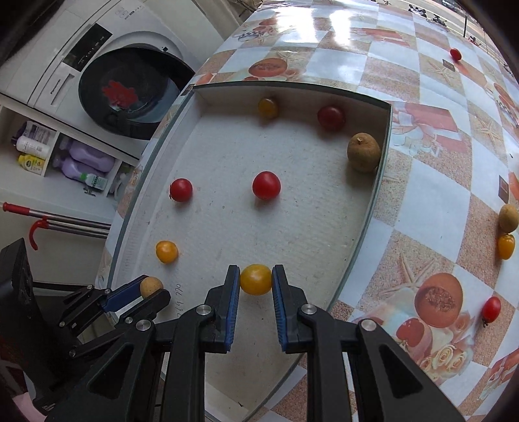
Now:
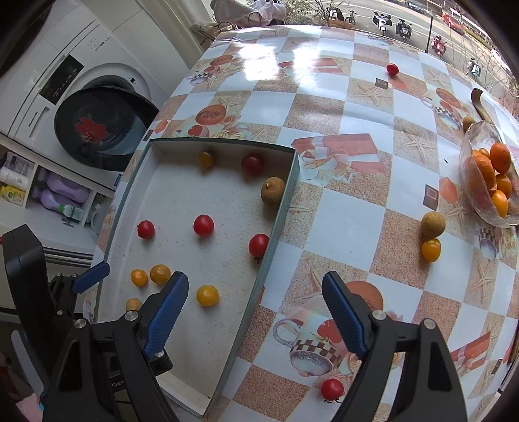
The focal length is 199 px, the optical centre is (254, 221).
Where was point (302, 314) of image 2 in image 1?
[383, 311]
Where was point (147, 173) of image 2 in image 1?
[186, 125]
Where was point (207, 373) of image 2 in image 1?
[246, 379]
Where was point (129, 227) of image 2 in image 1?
[158, 188]
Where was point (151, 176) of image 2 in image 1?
[191, 129]
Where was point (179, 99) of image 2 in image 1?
[225, 55]
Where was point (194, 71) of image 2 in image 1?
[241, 31]
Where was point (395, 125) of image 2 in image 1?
[468, 108]
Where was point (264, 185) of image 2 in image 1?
[355, 140]
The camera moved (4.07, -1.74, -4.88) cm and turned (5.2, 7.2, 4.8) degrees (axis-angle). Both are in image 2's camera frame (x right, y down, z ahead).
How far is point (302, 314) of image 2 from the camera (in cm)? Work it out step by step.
In image 1: (383, 311)
Lens distortion: too large to triangulate
Depth by eye ≈ 16.5 cm
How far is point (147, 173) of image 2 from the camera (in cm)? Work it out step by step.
In image 1: (186, 125)
Lens distortion: too large to triangulate
Depth by eye ≈ 25.3 cm
